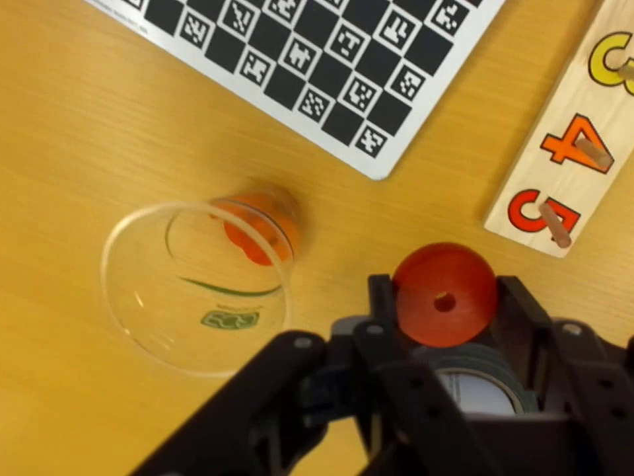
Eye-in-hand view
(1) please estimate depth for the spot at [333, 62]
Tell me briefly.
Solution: Estimated at 27.4cm.
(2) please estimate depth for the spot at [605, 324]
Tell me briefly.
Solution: Estimated at 30.9cm.
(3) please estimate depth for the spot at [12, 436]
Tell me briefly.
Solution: Estimated at 47.2cm.
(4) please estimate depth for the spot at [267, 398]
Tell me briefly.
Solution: Estimated at 9.9cm.
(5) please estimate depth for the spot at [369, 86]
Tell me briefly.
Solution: Estimated at 27.5cm.
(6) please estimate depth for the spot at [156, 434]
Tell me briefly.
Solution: Estimated at 43.4cm.
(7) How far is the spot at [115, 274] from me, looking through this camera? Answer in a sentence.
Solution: It's roughly 24.4cm from the lens.
